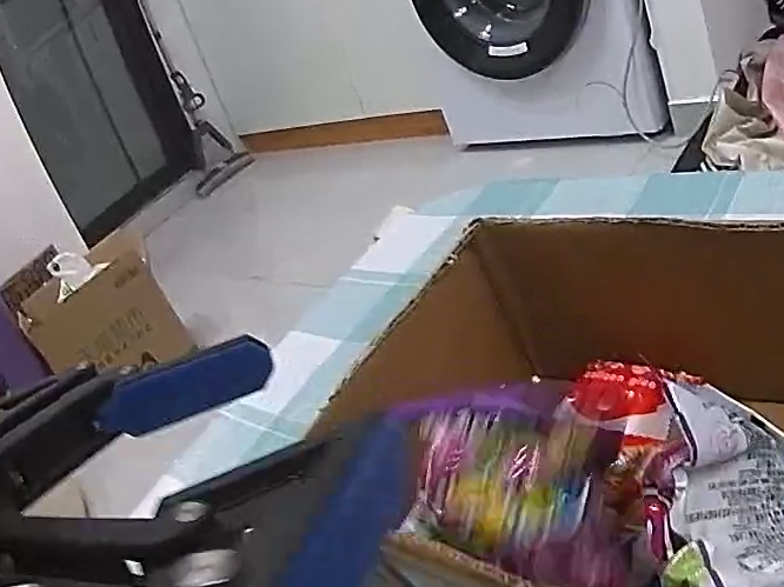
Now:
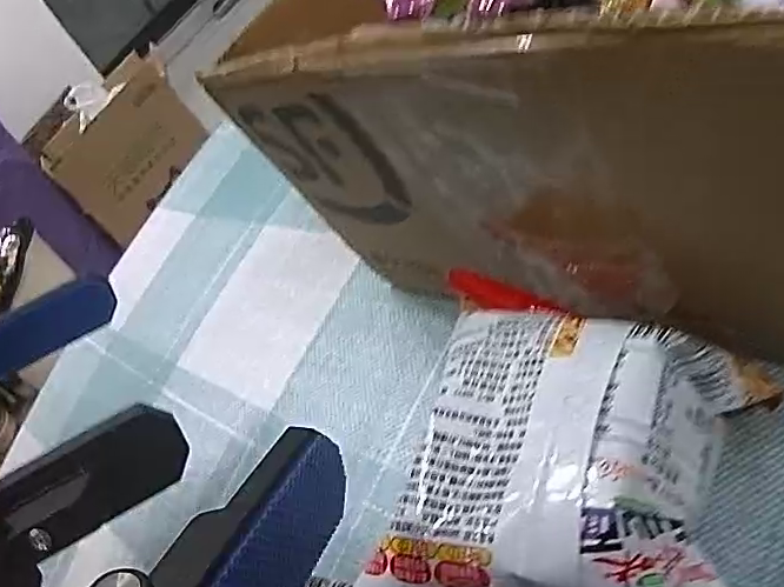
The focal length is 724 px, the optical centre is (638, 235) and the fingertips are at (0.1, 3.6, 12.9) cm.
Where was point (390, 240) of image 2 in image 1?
out of view
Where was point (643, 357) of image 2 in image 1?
out of view
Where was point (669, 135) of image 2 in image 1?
out of view
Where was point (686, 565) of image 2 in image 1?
out of view
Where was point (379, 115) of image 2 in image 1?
[427, 578]
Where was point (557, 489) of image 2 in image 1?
out of view
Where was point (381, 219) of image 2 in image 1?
out of view
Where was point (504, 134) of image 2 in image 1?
out of view
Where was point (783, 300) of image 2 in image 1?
out of view
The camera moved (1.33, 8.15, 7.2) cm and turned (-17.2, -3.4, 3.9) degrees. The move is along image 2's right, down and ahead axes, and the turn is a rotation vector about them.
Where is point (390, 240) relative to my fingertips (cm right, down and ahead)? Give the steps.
Same point in image 1: out of view, so can't triangulate
Estimated depth ≈ 23.6 cm
Right of the camera ≈ -8.5 cm
Down from the camera ≈ 0.2 cm
Offset = (right, down, depth) − fingertips = (-8.5, 0.2, 23.6) − (0.1, 3.6, 12.9) = (-8.6, -3.4, 10.7) cm
Between the fingers? no
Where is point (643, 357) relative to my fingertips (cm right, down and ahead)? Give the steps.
Same point in image 1: out of view, so can't triangulate
Estimated depth ≈ 15.4 cm
Right of the camera = (x − centre x) × depth ÷ focal length = (643 − 638) × 15.4 ÷ 724 = 0.1 cm
Down from the camera = (y − centre y) × depth ÷ focal length = (357 − 235) × 15.4 ÷ 724 = 2.6 cm
Offset = (right, down, depth) − fingertips = (0.1, 2.6, 15.4) − (0.1, 3.6, 12.9) = (0.0, -1.0, 2.5) cm
Between the fingers? no
